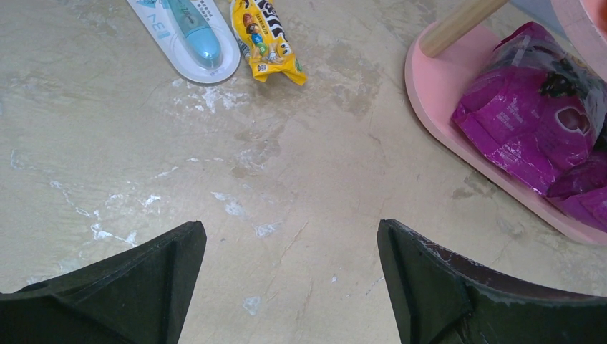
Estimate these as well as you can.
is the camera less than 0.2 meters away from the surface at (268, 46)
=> nope
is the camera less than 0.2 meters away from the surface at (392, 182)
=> nope
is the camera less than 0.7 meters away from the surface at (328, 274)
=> yep
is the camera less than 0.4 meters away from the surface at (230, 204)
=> yep
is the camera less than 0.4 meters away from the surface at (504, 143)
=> yep
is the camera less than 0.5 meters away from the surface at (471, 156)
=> yep
